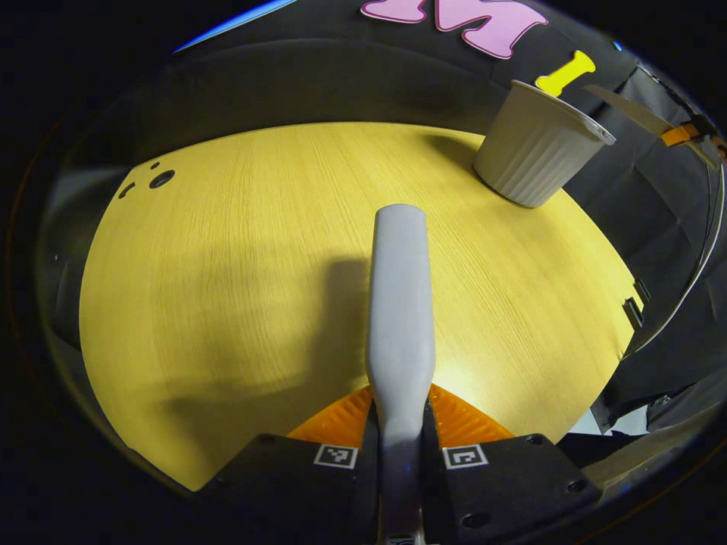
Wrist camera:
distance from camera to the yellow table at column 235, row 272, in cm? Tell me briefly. Approximately 21.4 cm.
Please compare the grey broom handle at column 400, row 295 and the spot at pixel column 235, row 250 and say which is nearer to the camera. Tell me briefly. Looks like the grey broom handle at column 400, row 295.
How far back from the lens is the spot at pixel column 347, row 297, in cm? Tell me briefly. The camera is 21.3 cm from the spot at pixel column 347, row 297.
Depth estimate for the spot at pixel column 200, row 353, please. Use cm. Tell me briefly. That's 17.0 cm.
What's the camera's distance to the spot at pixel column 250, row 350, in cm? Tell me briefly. Approximately 17.8 cm.
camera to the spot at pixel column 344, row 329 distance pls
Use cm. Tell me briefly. Roughly 19.8 cm.
